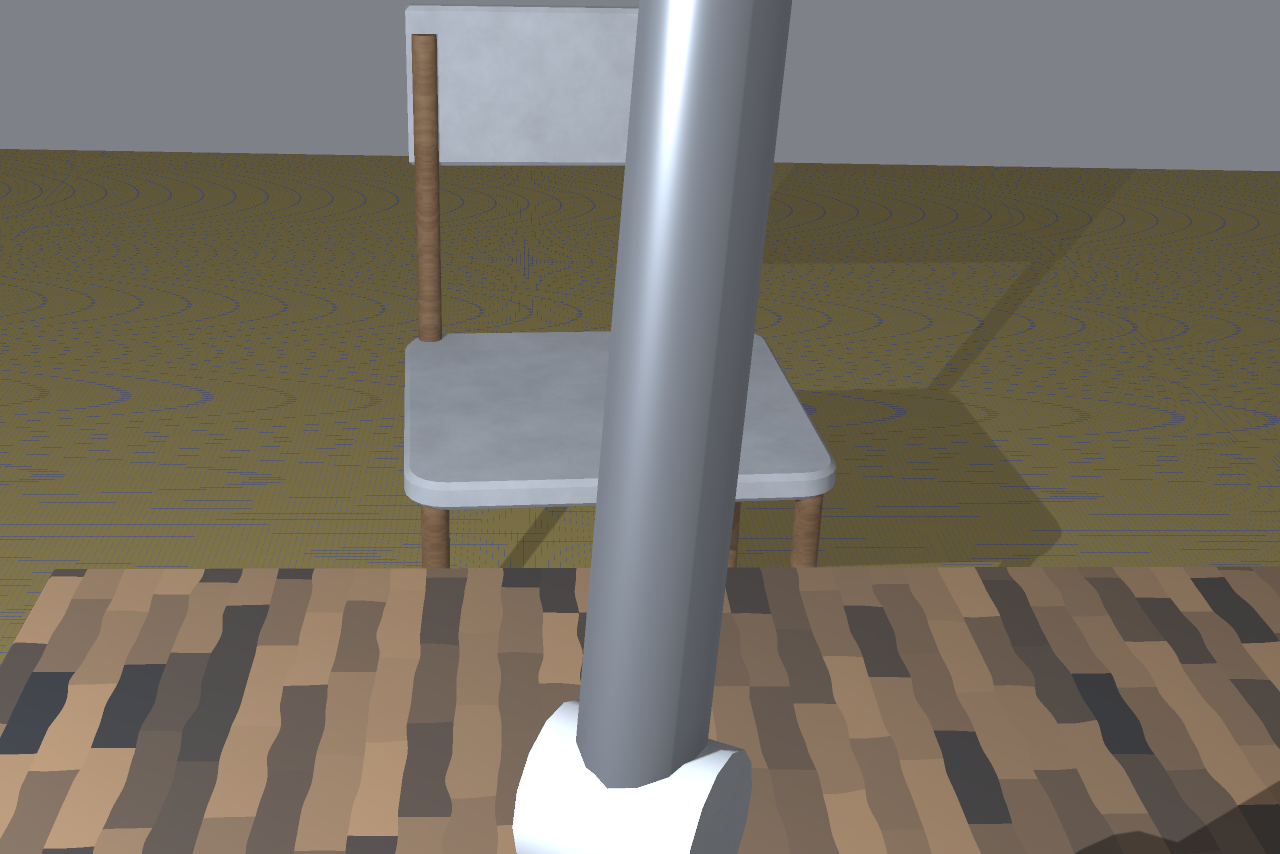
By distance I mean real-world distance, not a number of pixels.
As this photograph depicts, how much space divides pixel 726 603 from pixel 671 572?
547mm

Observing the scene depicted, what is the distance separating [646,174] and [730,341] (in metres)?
0.05

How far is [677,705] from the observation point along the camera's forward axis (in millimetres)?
487

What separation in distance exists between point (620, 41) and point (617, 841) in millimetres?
1395

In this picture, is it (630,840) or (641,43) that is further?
(630,840)

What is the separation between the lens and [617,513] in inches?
18.60

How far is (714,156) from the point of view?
1.426 ft

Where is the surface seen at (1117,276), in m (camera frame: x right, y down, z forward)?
(1.120, -0.353, 3.679)

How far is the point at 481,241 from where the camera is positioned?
12.319 feet

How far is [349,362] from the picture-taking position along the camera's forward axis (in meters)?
3.02

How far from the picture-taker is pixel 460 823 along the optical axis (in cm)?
80.2

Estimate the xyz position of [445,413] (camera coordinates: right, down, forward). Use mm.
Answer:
(-208, -14, 1681)

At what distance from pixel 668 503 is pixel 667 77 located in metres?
0.12

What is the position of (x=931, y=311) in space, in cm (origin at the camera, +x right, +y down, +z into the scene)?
(63.3, -25.1, 341.0)

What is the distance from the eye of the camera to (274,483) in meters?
2.54

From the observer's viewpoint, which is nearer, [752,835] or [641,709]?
[641,709]

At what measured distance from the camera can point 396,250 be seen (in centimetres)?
366.9

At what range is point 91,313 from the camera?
3219 millimetres

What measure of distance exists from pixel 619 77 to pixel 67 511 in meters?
1.20

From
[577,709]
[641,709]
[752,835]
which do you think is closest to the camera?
[641,709]

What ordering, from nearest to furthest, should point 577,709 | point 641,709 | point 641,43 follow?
point 641,43 → point 641,709 → point 577,709

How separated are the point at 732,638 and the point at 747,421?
73.1 cm
